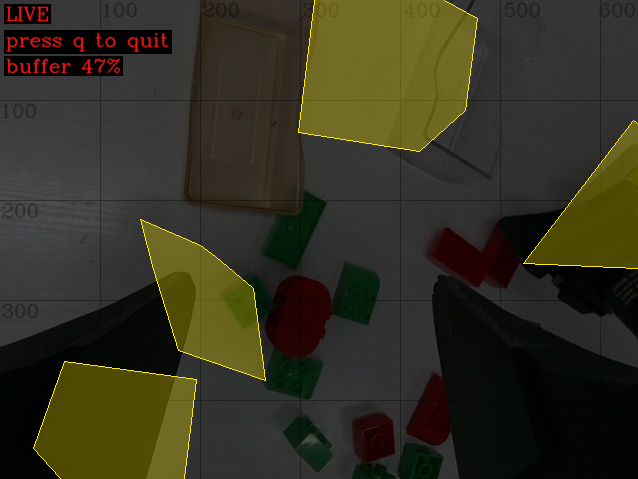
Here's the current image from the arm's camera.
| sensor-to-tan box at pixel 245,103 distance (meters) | 0.358 |
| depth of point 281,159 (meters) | 0.370 |
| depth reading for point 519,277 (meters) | 0.475 |
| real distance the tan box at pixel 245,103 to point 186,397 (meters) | 0.239 |
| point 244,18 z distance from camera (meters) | 0.354 |
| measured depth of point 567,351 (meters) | 0.082 |
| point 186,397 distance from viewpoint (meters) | 0.348 |
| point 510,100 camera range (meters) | 0.464 |
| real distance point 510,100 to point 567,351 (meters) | 0.446 |
